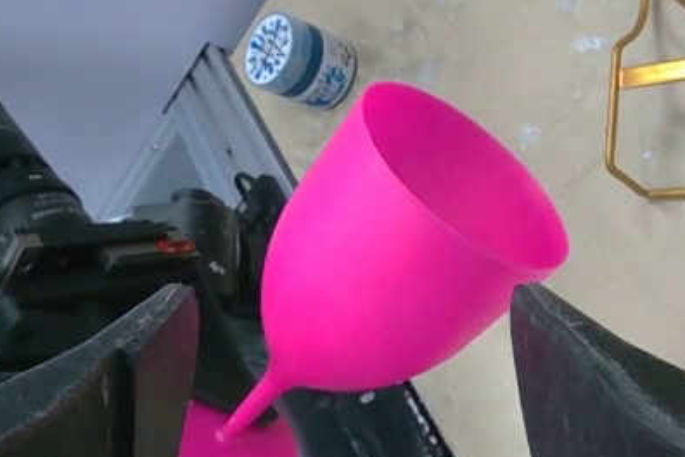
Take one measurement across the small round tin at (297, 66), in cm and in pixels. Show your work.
Real span ≈ 6.2 cm
Opposite edges: (285, 98), (315, 26)
Apparent span = √((315 − 285)² + (98 − 26)²) = 78 px
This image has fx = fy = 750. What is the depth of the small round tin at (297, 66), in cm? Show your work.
Distance from the camera = focal length × real span ÷ apparent span = 750 × 6.2 ÷ 78 = 59.6 cm
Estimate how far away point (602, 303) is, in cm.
44.6
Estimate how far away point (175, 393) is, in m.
0.13
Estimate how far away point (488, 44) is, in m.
0.54
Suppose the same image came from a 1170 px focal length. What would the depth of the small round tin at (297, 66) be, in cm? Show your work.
Distance from the camera = focal length × real span ÷ apparent span = 1170 × 6.2 ÷ 78 = 93.0 cm
